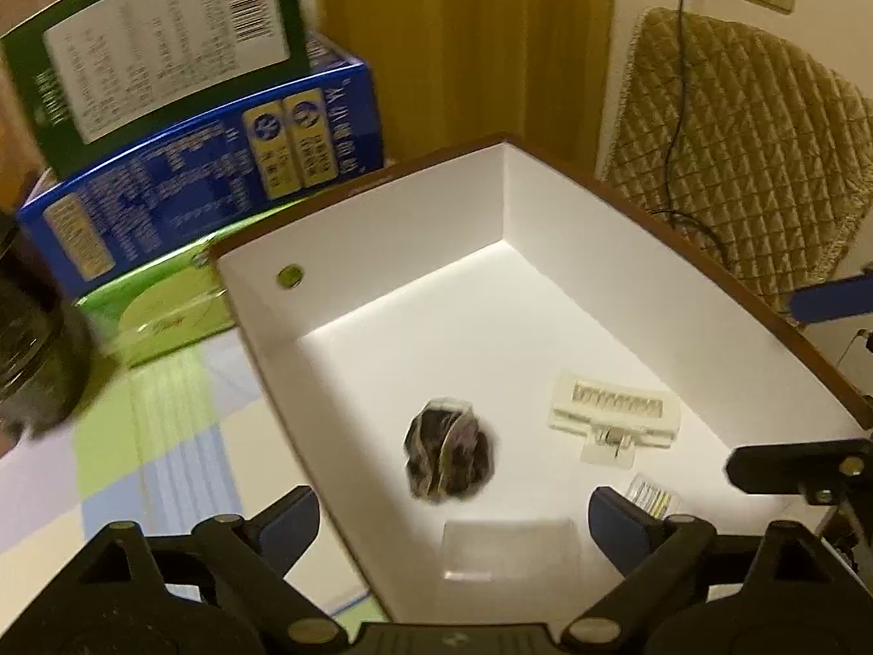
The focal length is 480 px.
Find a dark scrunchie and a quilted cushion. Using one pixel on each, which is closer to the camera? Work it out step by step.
Dark scrunchie: pixel (447, 449), depth ≈ 26.0 cm
Quilted cushion: pixel (742, 152), depth ≈ 53.4 cm
Comparison: 26.0 < 53.4
Closer to the camera: dark scrunchie
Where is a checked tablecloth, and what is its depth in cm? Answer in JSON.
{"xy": [141, 429], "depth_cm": 33.8}
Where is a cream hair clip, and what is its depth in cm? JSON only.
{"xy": [615, 411], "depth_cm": 30.0}
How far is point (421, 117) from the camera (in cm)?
58.1
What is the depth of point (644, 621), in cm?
6.0
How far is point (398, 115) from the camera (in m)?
0.560
